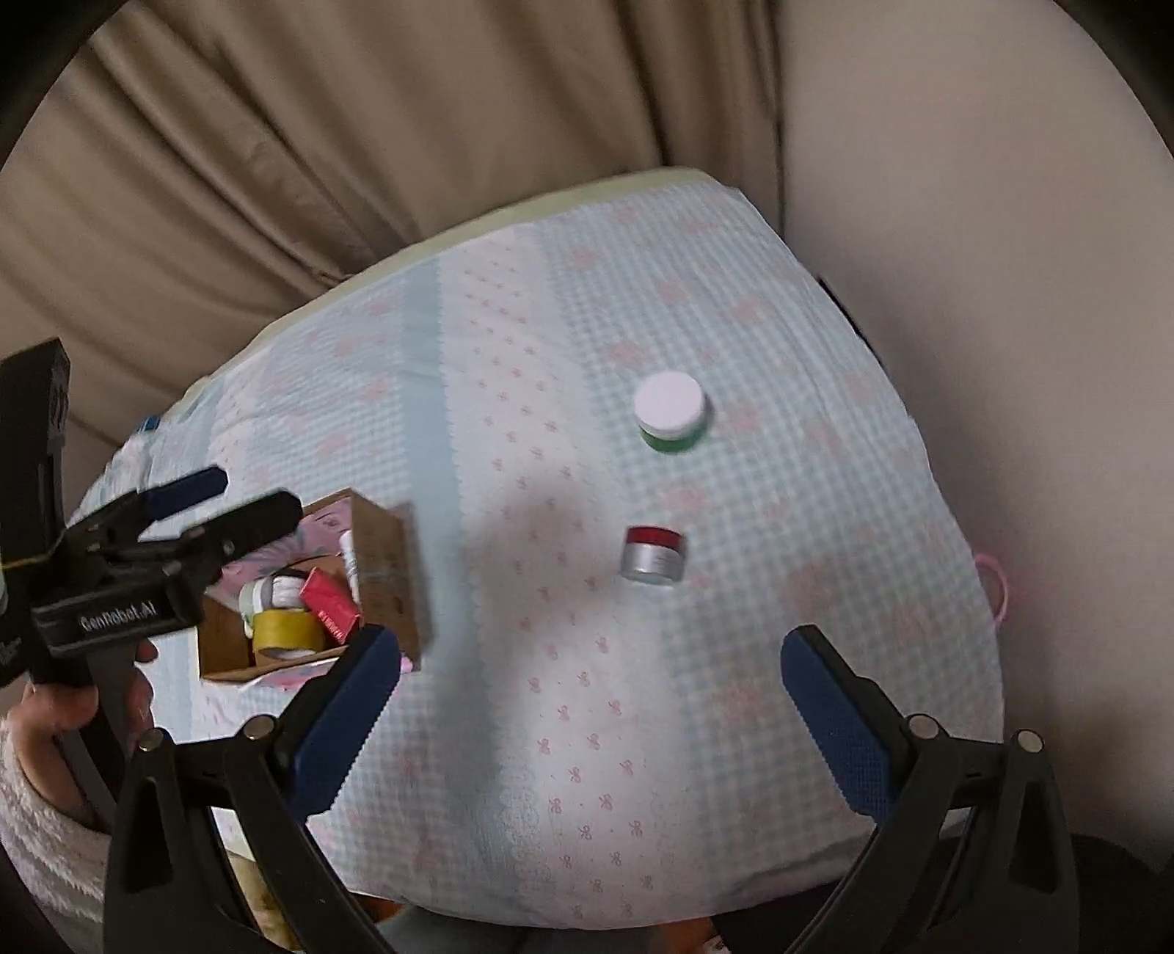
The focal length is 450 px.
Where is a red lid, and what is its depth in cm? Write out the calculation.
Pixel: (654, 536)
Endpoints: (626, 533), (683, 541)
Apparent size = sqrt((683 - 626)^2 + (541 - 533)^2) = 58 px
Real size: about 5.1 cm
Distance from the camera = focal length * real size / apparent size = 450 * 5.1 / 58 = 39.6 cm
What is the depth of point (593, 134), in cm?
63.3
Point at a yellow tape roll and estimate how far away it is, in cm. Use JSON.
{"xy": [287, 632], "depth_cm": 39.4}
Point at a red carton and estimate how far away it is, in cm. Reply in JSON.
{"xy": [329, 601], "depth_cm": 43.6}
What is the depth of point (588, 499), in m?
0.46
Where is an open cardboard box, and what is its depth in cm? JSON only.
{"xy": [386, 564], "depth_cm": 43.6}
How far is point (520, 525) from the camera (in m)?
0.47
